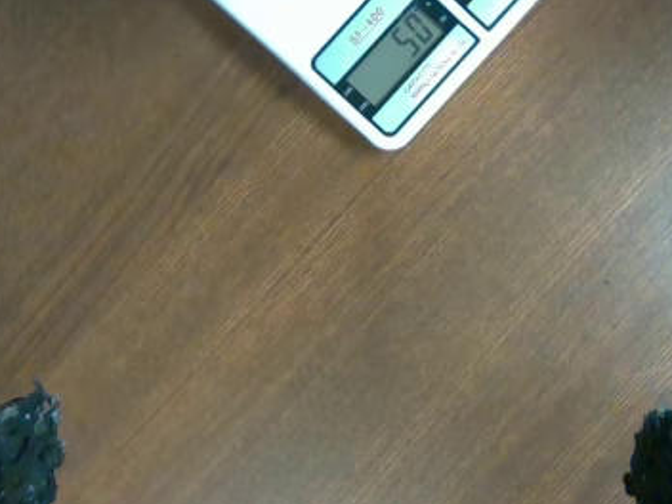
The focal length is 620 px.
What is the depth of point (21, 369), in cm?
32.6
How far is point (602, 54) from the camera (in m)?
0.32
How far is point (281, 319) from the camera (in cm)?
32.2
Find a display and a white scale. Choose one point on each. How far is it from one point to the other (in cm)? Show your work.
Display: at (413, 37), depth ~ 30.9 cm
White scale: at (382, 8), depth ~ 30.8 cm
Difference across the image ~ 2.1 cm
Depth difference = 30.9 - 30.8 = 0.1 cm
Total distance = sqrt(difference across the image**2 + depth difference**2) = sqrt(2.1**2 + 0.1**2) = 2.1 cm
